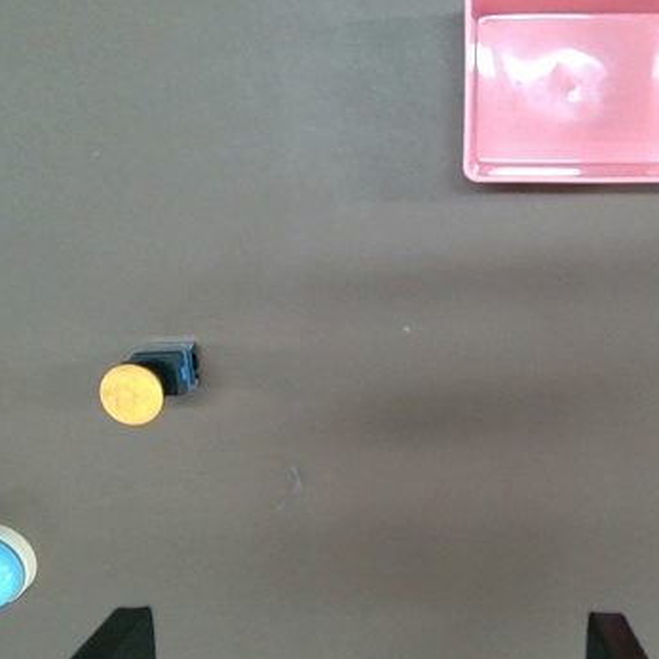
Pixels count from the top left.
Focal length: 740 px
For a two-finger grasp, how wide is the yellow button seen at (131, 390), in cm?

Close to 4 centimetres.

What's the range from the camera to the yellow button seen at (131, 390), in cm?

Maybe 45 centimetres.

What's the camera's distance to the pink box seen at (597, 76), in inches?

The pink box seen at (597, 76) sits about 18 inches away.

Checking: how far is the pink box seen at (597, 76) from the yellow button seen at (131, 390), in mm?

About 350 millimetres.

